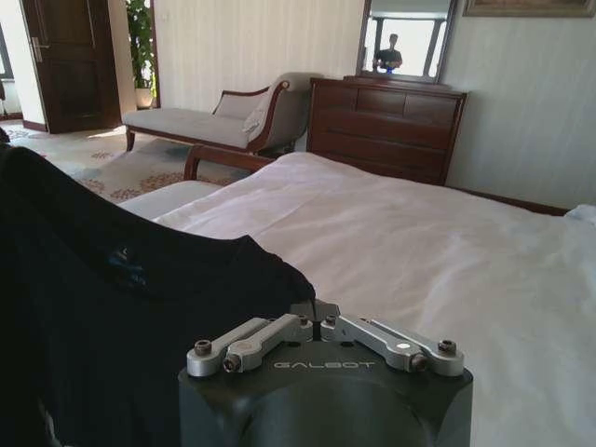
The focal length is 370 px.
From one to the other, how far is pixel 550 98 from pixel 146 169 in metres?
3.155

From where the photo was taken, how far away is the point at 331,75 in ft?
10.416

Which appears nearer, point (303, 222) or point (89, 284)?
point (89, 284)

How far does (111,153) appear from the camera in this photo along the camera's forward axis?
3.514 metres

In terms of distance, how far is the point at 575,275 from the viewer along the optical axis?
0.781 metres

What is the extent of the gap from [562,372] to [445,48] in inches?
109.43

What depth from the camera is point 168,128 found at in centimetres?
328.5

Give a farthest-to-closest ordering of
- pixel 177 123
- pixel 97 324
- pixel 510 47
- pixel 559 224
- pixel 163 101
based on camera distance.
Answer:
pixel 163 101 > pixel 177 123 > pixel 510 47 > pixel 559 224 > pixel 97 324

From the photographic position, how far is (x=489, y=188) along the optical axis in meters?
2.919

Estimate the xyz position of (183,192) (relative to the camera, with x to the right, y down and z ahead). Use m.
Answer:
(-0.460, -0.142, 1.533)

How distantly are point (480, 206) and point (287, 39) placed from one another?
2.707m

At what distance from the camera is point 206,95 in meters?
3.819

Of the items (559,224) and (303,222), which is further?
(559,224)

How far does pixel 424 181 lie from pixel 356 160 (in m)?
0.533

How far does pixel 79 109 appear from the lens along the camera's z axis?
416.5cm

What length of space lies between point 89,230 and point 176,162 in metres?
3.324

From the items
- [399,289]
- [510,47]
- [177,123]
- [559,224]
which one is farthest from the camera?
[177,123]

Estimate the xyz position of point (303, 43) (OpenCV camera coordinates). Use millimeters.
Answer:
(85, -1608, 3193)

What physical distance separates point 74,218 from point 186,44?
402.8 cm

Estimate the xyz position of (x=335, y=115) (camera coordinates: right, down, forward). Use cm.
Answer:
(32.6, -85.7, 281.3)

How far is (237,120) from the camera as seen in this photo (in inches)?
134.29

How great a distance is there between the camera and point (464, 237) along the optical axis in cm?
90.3

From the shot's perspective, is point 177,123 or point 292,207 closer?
point 292,207
